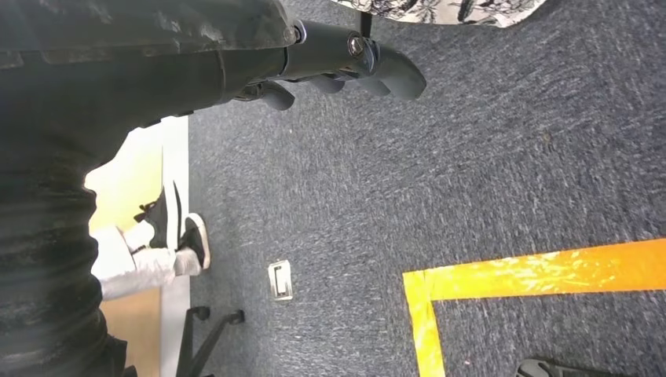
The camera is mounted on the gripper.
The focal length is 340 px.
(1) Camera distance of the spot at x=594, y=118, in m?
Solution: approximately 0.480 meters
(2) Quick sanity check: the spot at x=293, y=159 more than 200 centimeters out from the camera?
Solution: no
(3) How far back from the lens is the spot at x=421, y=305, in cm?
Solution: approximately 70.4 centimeters
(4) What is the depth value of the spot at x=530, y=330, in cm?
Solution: approximately 53.2 centimeters
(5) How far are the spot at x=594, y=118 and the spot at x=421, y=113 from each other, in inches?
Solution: approximately 12.2 inches
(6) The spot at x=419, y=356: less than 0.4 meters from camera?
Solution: no
